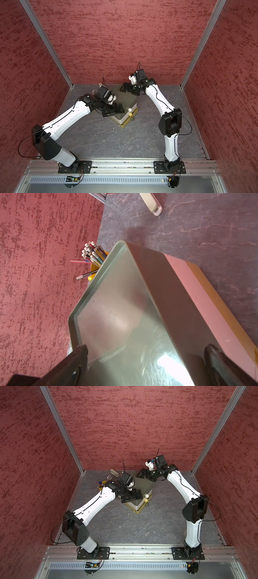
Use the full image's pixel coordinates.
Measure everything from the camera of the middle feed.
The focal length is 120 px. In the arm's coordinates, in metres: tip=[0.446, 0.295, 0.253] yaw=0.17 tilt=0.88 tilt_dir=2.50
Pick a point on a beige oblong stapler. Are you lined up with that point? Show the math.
Beige oblong stapler: at (150, 199)
Going straight down, the gripper lands at: (162, 343)
Gap right in the picture ~ -0.130 m
Gap up in the picture ~ 0.311 m
Picture right, in the arm's axes = (cos(yaw), sin(yaw)) = (cos(0.17), sin(0.17)) = (0.986, 0.169)
Picture up, in the arm's axes = (-sin(yaw), cos(yaw)) = (-0.169, 0.986)
Move = gap right * picture right + gap up * picture up = -0.130 * (0.986, 0.169) + 0.311 * (-0.169, 0.986) = (-0.181, 0.285) m
Target = tip + move = (0.446, 0.295) + (-0.181, 0.285) = (0.265, 0.580) m
Length of the move = sqrt((-0.181)**2 + 0.285**2) = 0.338 m
Lined up (within 0.02 m)? 0.338 >= 0.02, so no
